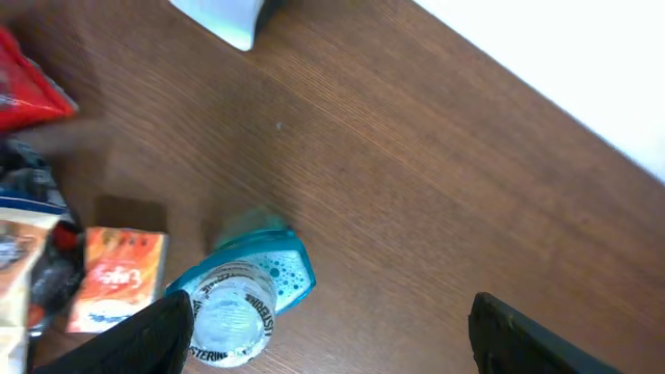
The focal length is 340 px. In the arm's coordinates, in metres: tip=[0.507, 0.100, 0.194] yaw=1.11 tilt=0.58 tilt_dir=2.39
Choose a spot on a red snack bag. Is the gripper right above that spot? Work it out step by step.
Red snack bag: at (35, 102)
Going straight down, the gripper lands at: (296, 267)
Gap right in the picture ≈ -0.186 m
Gap up in the picture ≈ 0.111 m
Picture right, in the arm's axes = (cos(yaw), sin(yaw)) = (cos(1.11), sin(1.11)) = (0.445, 0.896)
Picture up, in the arm's axes = (-sin(yaw), cos(yaw)) = (-0.896, 0.445)
Move = gap right × picture right + gap up × picture up = -0.186 × (0.445, 0.896) + 0.111 × (-0.896, 0.445) = (-0.182, -0.117) m
Goal = tip + move = (0.507, 0.100) + (-0.182, -0.117) = (0.325, -0.017) m
Distance to move = √((-0.182)² + (-0.117)²) = 0.216 m
Lined up (within 0.02 m)? 0.216 ≥ 0.02, so no
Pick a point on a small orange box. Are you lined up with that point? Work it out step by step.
Small orange box: at (126, 252)
Going straight down, the gripper lands at: (296, 267)
Gap right in the picture ≈ -0.118 m
Gap up in the picture ≈ 0.004 m
Picture right, in the arm's axes = (cos(yaw), sin(yaw)) = (cos(1.11), sin(1.11)) = (0.445, 0.896)
Picture up, in the arm's axes = (-sin(yaw), cos(yaw)) = (-0.896, 0.445)
Move = gap right × picture right + gap up × picture up = -0.118 × (0.445, 0.896) + 0.004 × (-0.896, 0.445) = (-0.056, -0.104) m
Goal = tip + move = (0.507, 0.100) + (-0.056, -0.104) = (0.451, -0.004) m
Distance to move = √((-0.056)² + (-0.104)²) = 0.118 m
Lined up (within 0.02 m)? 0.118 ≥ 0.02, so no
